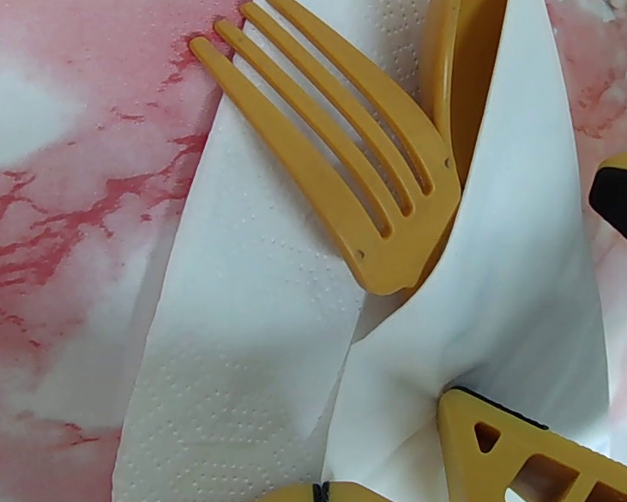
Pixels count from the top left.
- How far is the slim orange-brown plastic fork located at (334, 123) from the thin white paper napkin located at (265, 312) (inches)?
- approx. 1.2 in
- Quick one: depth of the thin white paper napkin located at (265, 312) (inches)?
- approx. 3.4 in
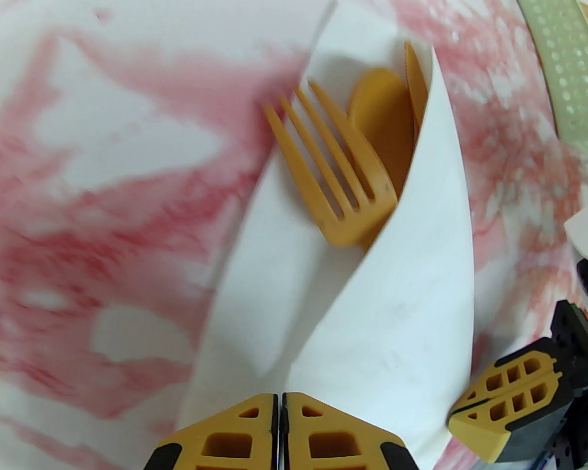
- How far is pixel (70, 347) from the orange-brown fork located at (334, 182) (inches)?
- approx. 3.4 in
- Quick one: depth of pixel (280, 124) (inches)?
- approx. 3.7 in
